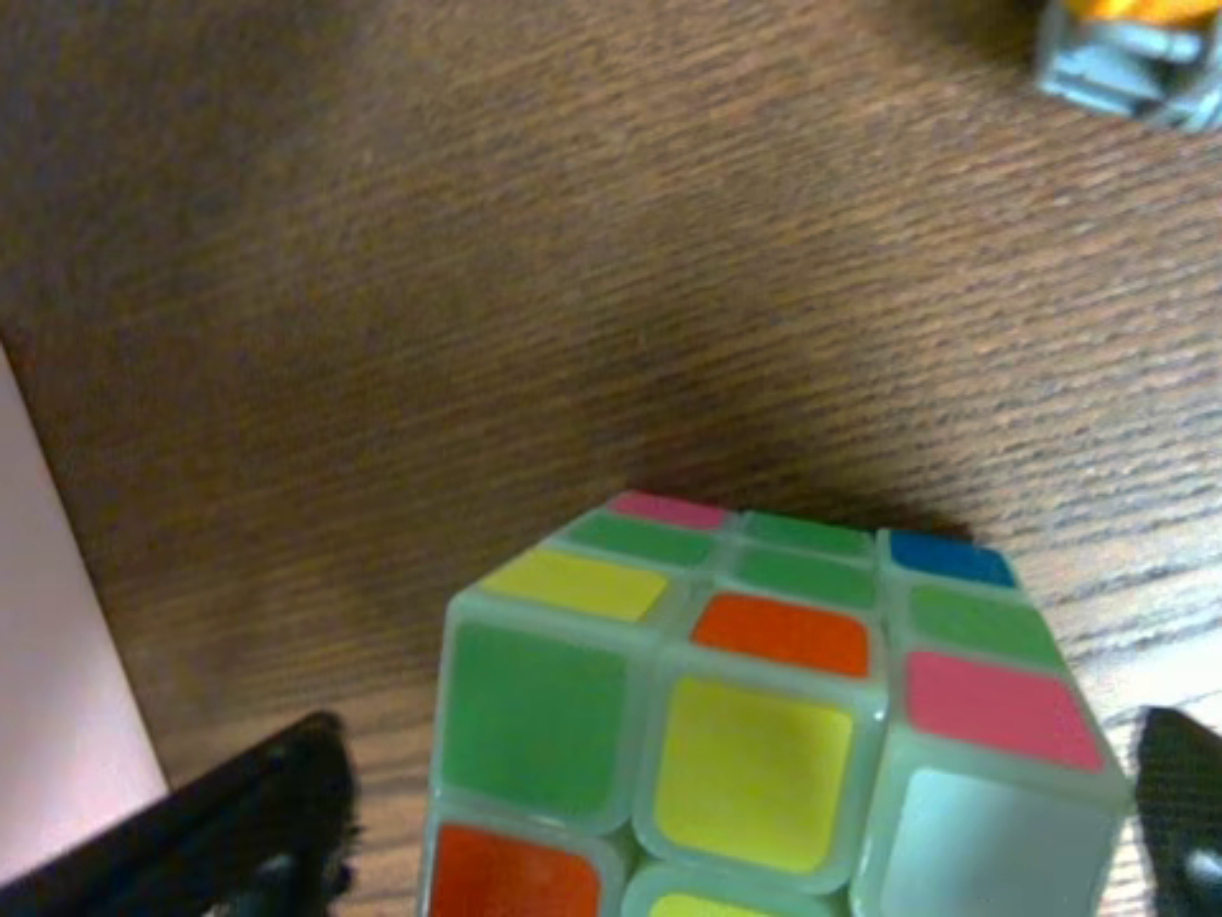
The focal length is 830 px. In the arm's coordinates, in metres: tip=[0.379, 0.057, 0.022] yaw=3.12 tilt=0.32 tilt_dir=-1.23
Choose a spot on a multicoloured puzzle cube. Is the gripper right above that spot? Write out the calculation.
Multicoloured puzzle cube: at (765, 724)
Going straight down, the gripper lands at: (719, 759)
Error right in the image ≈ 0.007 m
Error up in the image ≈ 0.017 m
Image right, in the arm's axes = (cos(yaw), sin(yaw)) = (cos(3.12), sin(3.12)) = (-1.000, 0.022)
Image up, in the arm's axes = (-sin(yaw), cos(yaw)) = (-0.022, -1.000)
Move = error right × image right + error up × image up = 0.007 × (-1.000, 0.022) + 0.017 × (-0.022, -1.000) = (-0.007, -0.017) m
Goal = tip + move = (0.379, 0.057) + (-0.007, -0.017) = (0.372, 0.040) m
Distance to move = √((-0.007)² + (-0.017)²) = 0.018 m
Lined up (within 0.02 m)? 0.018 < 0.02, so yes
